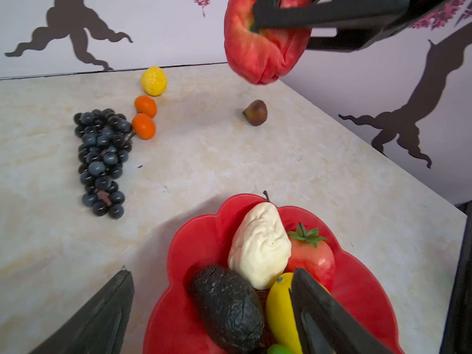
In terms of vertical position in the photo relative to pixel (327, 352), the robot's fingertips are further up.
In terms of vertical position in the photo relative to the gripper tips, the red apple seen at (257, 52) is further up.
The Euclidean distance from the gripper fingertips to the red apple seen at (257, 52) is 6 inches.
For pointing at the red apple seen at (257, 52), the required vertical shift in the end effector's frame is up.
